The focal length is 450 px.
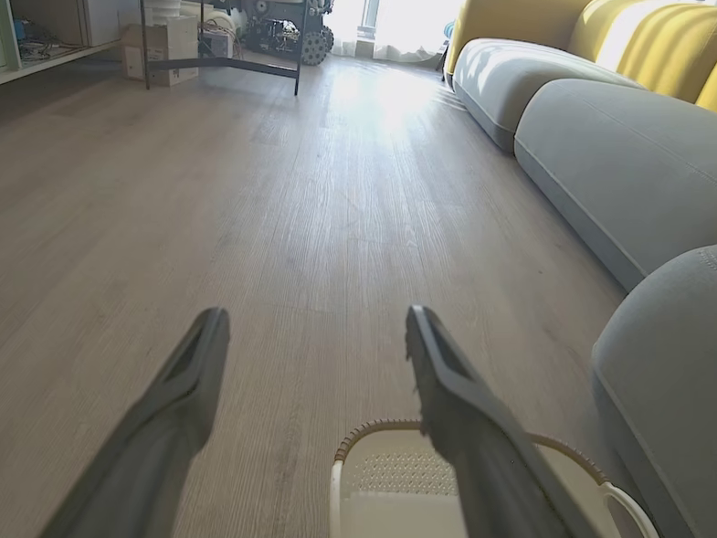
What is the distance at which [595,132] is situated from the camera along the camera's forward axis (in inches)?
50.14

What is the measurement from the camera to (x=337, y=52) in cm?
370.9

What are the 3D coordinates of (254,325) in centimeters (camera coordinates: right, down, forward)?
(-19.7, 10.7, 82.6)

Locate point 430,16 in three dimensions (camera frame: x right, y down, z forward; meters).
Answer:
(0.578, -2.048, 3.620)

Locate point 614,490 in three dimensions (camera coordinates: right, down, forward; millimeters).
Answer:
(264, 231, 472)

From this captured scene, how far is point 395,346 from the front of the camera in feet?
2.764

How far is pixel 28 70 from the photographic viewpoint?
142.3cm

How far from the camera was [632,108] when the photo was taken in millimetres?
1266

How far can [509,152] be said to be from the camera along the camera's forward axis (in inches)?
77.23

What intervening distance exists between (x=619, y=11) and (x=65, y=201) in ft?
8.576

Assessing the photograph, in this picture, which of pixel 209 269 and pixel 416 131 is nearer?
pixel 209 269

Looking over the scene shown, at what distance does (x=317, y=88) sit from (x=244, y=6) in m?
1.270

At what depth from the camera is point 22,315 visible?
749mm

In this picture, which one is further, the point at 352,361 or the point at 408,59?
the point at 408,59

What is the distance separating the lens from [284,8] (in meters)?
3.173

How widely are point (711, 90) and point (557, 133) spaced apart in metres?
0.661

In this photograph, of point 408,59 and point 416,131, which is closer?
point 416,131

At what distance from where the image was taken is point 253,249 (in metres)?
1.042

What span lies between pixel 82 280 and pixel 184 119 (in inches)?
44.03

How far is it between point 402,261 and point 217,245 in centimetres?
44.4

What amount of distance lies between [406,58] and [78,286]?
3541mm

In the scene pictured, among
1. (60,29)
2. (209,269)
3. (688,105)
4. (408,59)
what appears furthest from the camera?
(408,59)

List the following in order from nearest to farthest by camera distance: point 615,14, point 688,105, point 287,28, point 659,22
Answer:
1. point 688,105
2. point 659,22
3. point 615,14
4. point 287,28
